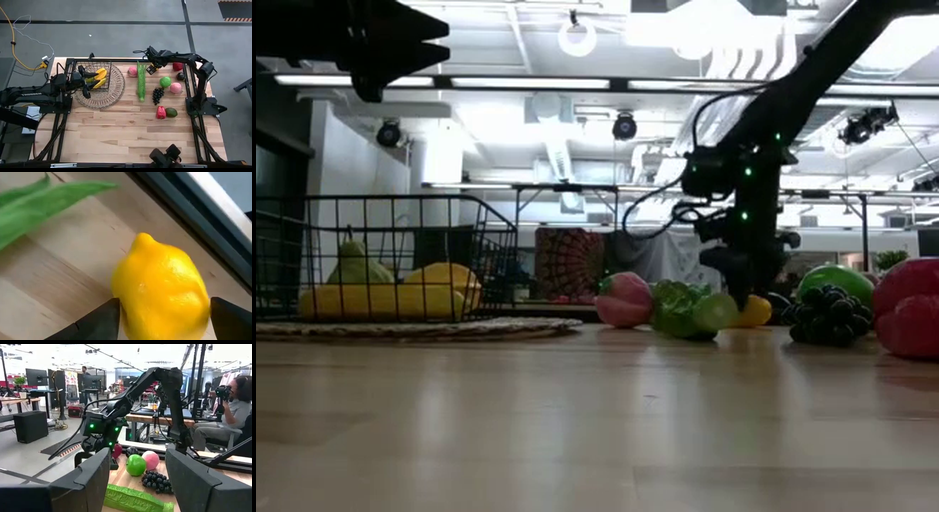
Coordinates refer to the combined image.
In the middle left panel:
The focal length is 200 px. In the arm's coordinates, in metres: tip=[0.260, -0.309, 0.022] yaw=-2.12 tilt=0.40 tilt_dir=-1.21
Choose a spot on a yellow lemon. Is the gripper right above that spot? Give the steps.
Yellow lemon: pixel (160, 295)
Where the gripper would land: (168, 304)
Offset right in the image ≈ -0.010 m
Offset up in the image ≈ 0.008 m
Image right, in the arm's axes = (cos(yaw), sin(yaw)) = (cos(-2.12), sin(-2.12)) = (-0.522, -0.853)
Image up, in the arm's axes = (-sin(yaw), cos(yaw)) = (0.853, -0.522)
Move = offset right × image right + offset up × image up = -0.010 × (-0.522, -0.853) + 0.008 × (0.853, -0.522) = (0.012, 0.004) m
Goal = tip + move = (0.260, -0.309) + (0.012, 0.004) = (0.272, -0.305) m
Distance to move = √(0.012² + 0.004²) = 0.013 m
Lined up (within 0.02 m)? 0.013 < 0.02, so yes
